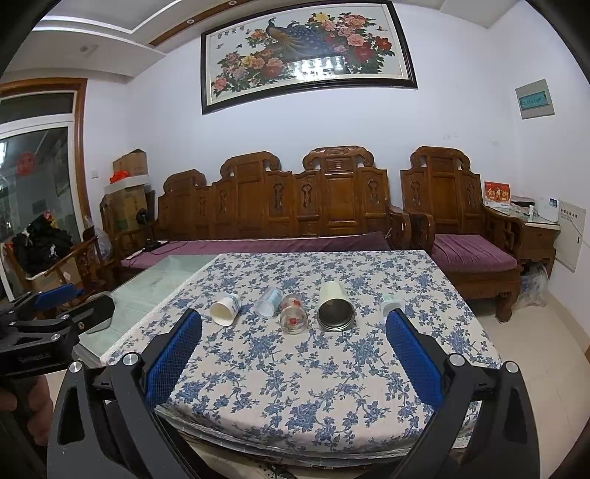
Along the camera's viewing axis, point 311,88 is 56 in out.
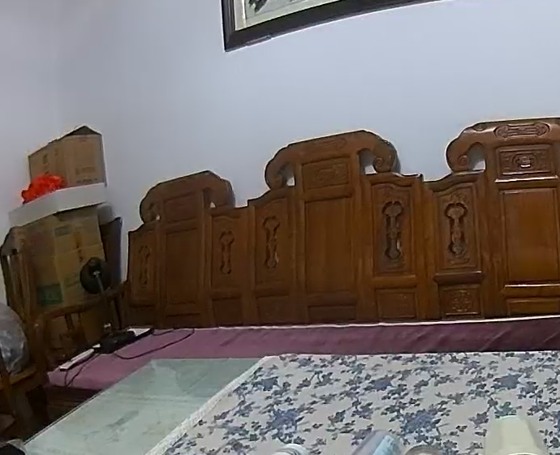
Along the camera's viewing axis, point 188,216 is 86 in out.
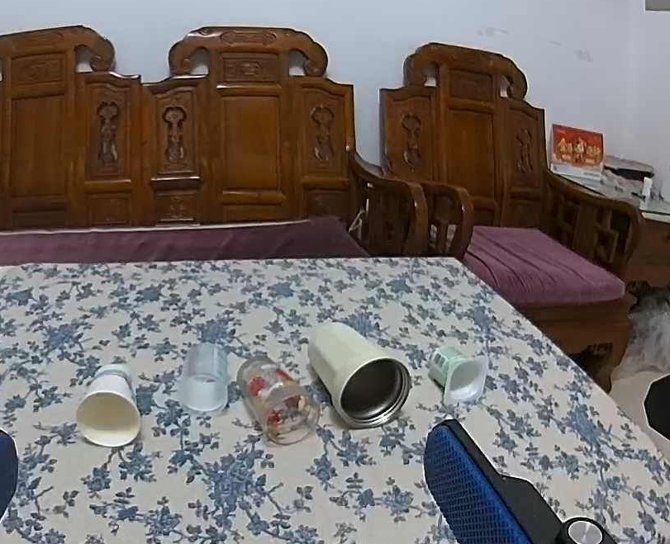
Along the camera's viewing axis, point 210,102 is 61 in out.
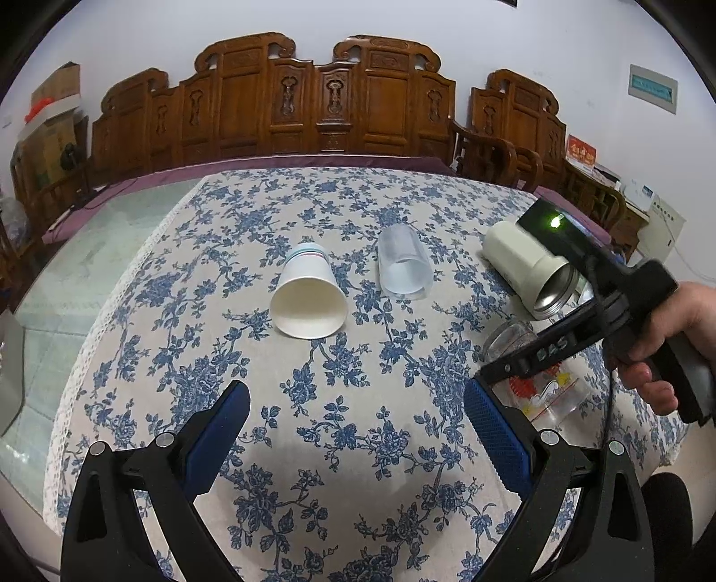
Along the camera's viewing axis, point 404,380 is 9 in out.
